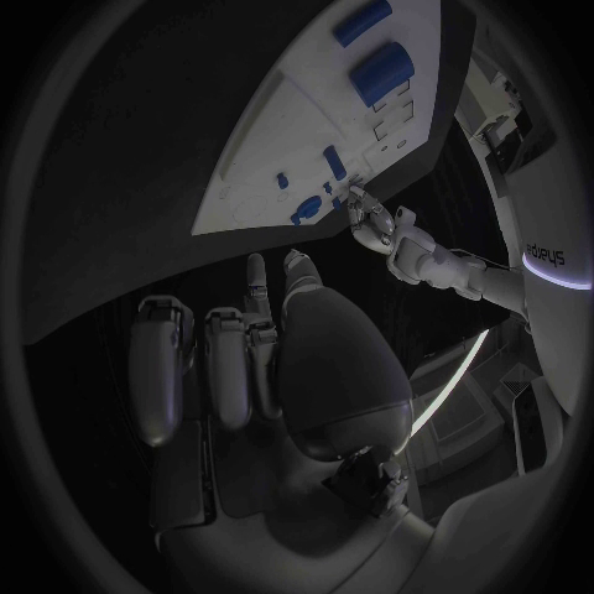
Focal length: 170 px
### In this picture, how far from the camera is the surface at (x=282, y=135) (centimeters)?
Around 13.8 cm

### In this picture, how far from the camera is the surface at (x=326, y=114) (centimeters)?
Around 13.8 cm

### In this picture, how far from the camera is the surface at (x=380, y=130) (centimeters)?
Around 16.6 cm

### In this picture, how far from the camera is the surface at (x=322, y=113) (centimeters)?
Around 13.1 cm

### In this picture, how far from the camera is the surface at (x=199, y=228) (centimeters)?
Around 22.6 cm

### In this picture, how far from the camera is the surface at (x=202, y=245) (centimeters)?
Around 28.2 cm

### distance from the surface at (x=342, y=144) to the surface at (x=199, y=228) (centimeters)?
Around 23.0 cm

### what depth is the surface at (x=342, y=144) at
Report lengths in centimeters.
Around 18.5 cm

